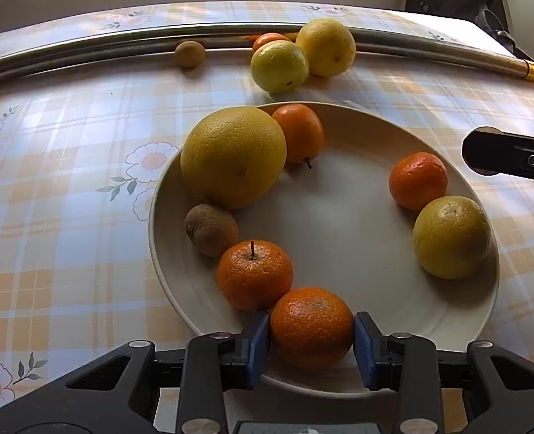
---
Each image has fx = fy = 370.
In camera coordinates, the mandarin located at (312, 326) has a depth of 0.129 m.
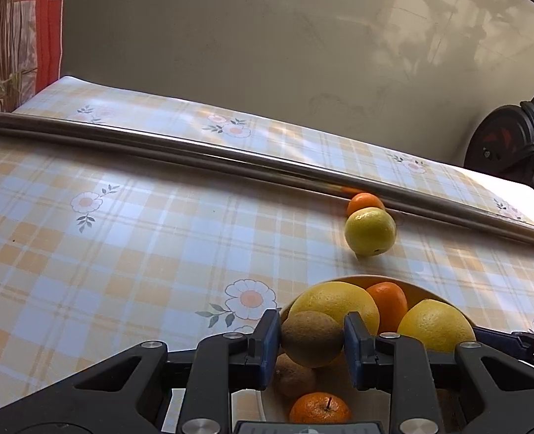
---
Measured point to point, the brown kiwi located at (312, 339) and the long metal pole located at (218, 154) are 0.286 m apart.
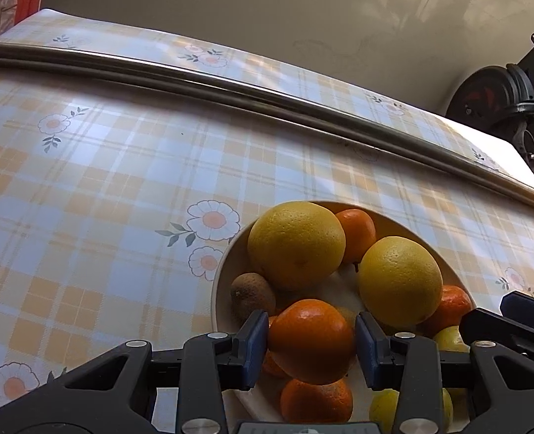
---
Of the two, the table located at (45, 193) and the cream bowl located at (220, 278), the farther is the table.
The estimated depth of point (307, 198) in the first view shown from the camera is 0.232 m.
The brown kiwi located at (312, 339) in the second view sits 0.129 m from the camera.
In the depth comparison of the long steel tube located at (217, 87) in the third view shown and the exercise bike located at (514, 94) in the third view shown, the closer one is the long steel tube.
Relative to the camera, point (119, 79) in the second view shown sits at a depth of 1.442 m.
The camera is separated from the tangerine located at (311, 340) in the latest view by 0.129 m.
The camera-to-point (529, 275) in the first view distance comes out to 0.209 m.
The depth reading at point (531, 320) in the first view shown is 0.187 m.
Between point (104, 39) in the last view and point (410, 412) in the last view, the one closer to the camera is point (410, 412) in the last view.
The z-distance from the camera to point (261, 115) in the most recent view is 0.379 m.
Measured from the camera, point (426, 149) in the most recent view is 0.402 m away.
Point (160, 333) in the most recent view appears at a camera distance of 0.200 m.
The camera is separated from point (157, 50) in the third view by 0.434 m.
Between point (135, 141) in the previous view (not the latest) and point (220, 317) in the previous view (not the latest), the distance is 0.221 m.
